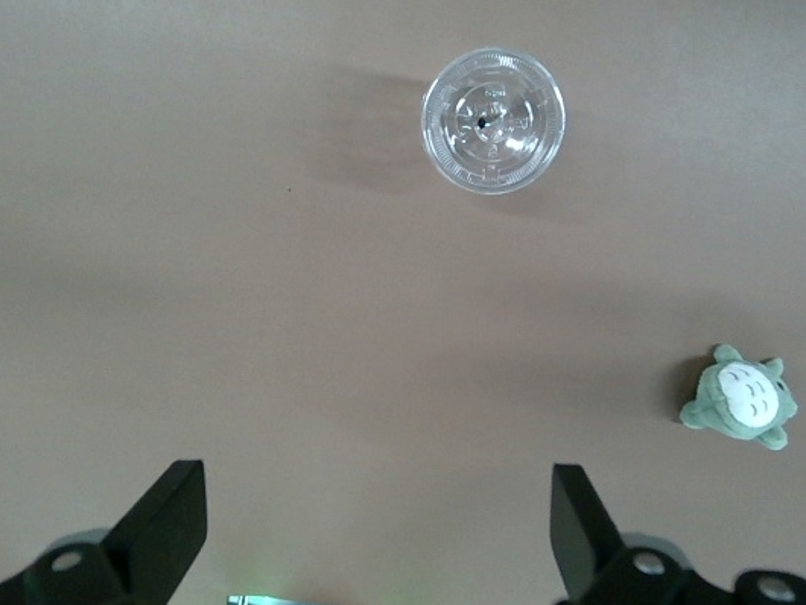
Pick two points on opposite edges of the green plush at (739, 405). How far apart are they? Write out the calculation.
Actual span ≈ 7.5 cm
Edges: (731, 437), (752, 362)
Span in pixels = √((752 - 731)² + (437 - 362)²) = 78 px
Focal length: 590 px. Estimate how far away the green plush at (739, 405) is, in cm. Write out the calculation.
Depth = focal length × actual span / span in pixels = 590 × 7.5 / 78 = 56.7 cm
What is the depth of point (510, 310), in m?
0.590
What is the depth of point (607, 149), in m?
0.554
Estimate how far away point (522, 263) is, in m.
0.578
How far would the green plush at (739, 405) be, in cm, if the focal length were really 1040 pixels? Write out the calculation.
Depth = focal length × actual span / span in pixels = 1040 × 7.5 / 78 = 100.0 cm
